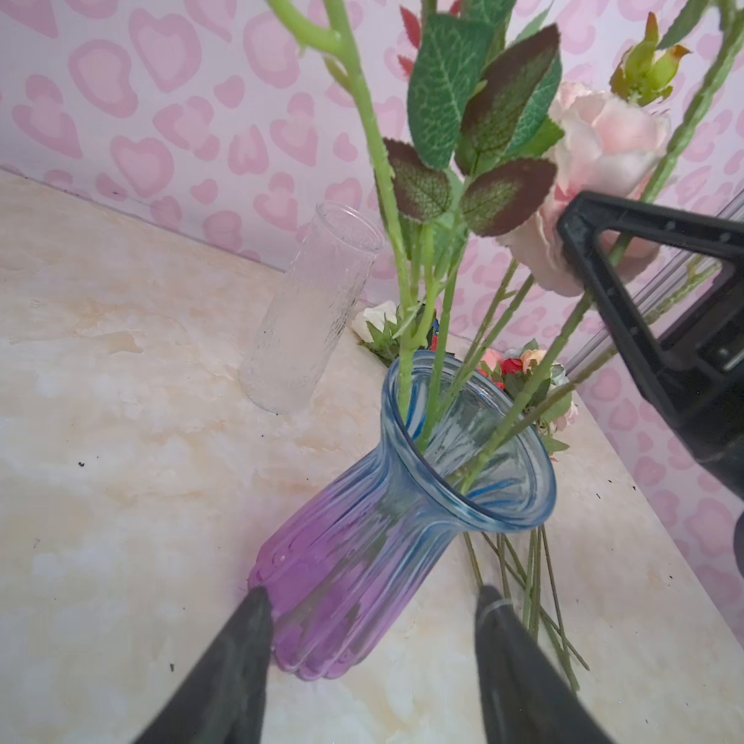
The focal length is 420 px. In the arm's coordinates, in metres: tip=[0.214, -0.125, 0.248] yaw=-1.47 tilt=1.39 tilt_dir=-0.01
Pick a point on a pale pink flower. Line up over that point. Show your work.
Pale pink flower: pixel (611, 148)
Where the gripper would land: below the picture
Offset right in the picture ≈ 0.053 m
Offset up in the picture ≈ 0.131 m
Picture right, in the arm's axes = (cos(yaw), sin(yaw)) = (cos(-1.47), sin(-1.47)) = (0.101, -0.995)
Picture up, in the arm's axes = (-sin(yaw), cos(yaw)) = (0.995, 0.101)
Move = offset right × picture right + offset up × picture up = 0.053 × (0.101, -0.995) + 0.131 × (0.995, 0.101) = (0.136, -0.040) m
New position = tip + move = (0.214, -0.125) + (0.136, -0.040) = (0.350, -0.165) m
Distance to move = √(0.136² + (-0.040)²) = 0.142 m
Lined up before moving (within 0.02 m)? 0.142 ≥ 0.02, so no
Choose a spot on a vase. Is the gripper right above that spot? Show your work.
Vase: pixel (350, 556)
Where the gripper would land: below the picture
Offset right in the picture ≈ 0.058 m
Offset up in the picture ≈ 0.086 m
Picture right, in the arm's axes = (cos(yaw), sin(yaw)) = (cos(-1.47), sin(-1.47)) = (0.101, -0.995)
Picture up, in the arm's axes = (-sin(yaw), cos(yaw)) = (0.995, 0.101)
Move = offset right × picture right + offset up × picture up = 0.058 × (0.101, -0.995) + 0.086 × (0.995, 0.101) = (0.091, -0.049) m
New position = tip + move = (0.214, -0.125) + (0.091, -0.049) = (0.305, -0.174) m
Distance to move = √(0.091² + (-0.049)²) = 0.103 m
Lined up (within 0.02 m)? 0.103 ≥ 0.02, so no
